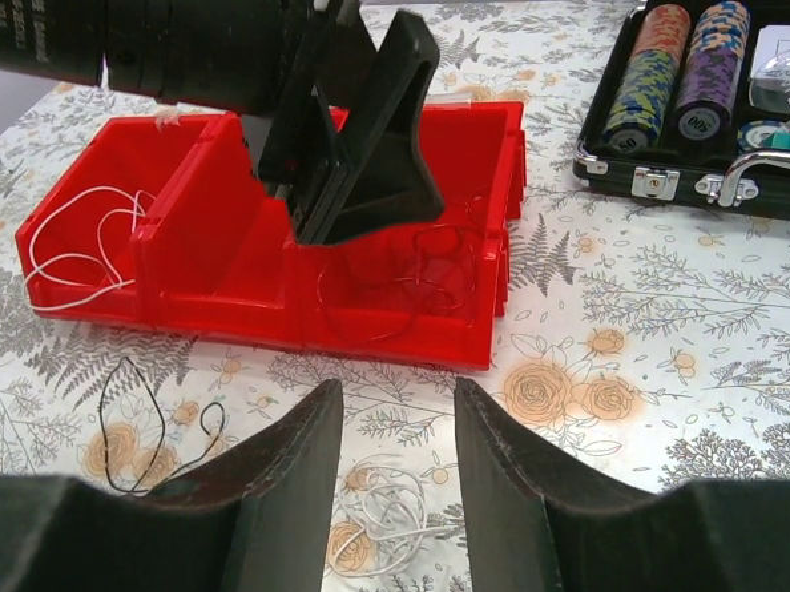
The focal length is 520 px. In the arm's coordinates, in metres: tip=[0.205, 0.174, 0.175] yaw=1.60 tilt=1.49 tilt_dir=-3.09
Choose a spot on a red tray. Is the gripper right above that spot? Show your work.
Red tray: pixel (411, 293)
Where the gripper would land: (467, 533)
Offset right in the picture: about -0.029 m
Offset up in the picture: about 0.166 m
Picture right, in the arm's axes = (cos(yaw), sin(yaw)) = (cos(1.60), sin(1.60)) = (-0.029, 1.000)
Picture up, in the arm's axes = (-sin(yaw), cos(yaw)) = (-1.000, -0.029)
Move = offset right * picture right + offset up * picture up = -0.029 * (-0.029, 1.000) + 0.166 * (-1.000, -0.029) = (-0.165, -0.034) m
New position = tip + move = (0.205, 0.174) + (-0.165, -0.034) = (0.040, 0.140) m
Length of the move = sqrt((-0.165)^2 + (-0.034)^2) = 0.168 m
Lined up (within 0.02 m)? 0.168 >= 0.02, so no
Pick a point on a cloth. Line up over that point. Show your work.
Cloth: pixel (660, 342)
Where the gripper would land: (467, 533)
Offset right in the picture: about 0.125 m
Offset up in the picture: about 0.105 m
Picture right, in the arm's axes = (cos(yaw), sin(yaw)) = (cos(1.60), sin(1.60)) = (-0.029, 1.000)
Picture up, in the arm's axes = (-sin(yaw), cos(yaw)) = (-1.000, -0.029)
Move = offset right * picture right + offset up * picture up = 0.125 * (-0.029, 1.000) + 0.105 * (-1.000, -0.029) = (-0.109, 0.122) m
New position = tip + move = (0.205, 0.174) + (-0.109, 0.122) = (0.096, 0.296) m
Length of the move = sqrt((-0.109)^2 + 0.122^2) = 0.164 m
Lined up to begin with (within 0.02 m)? 0.164 >= 0.02, so no
